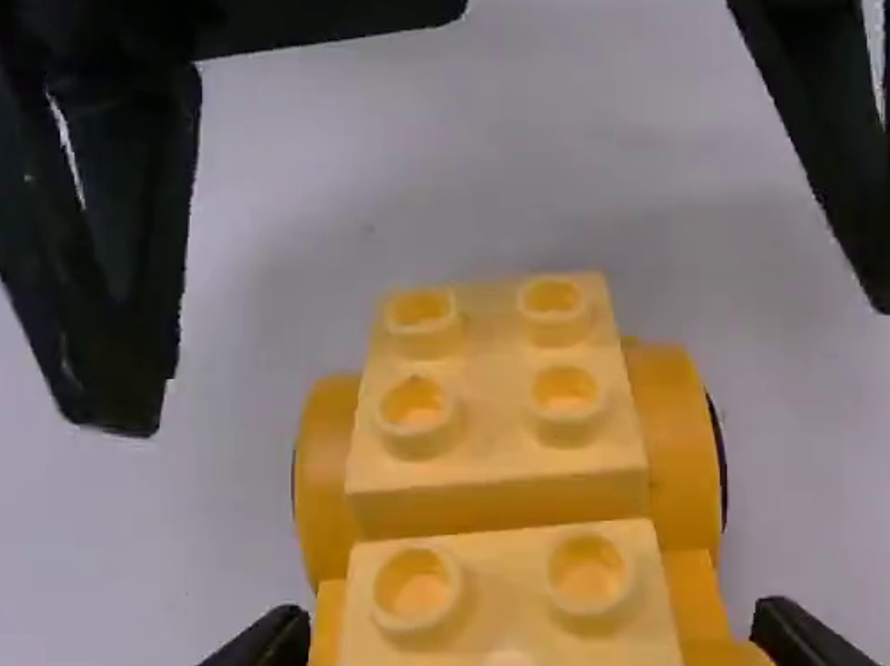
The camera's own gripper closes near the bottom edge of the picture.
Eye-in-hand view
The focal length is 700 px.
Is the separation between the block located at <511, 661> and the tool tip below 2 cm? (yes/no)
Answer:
no
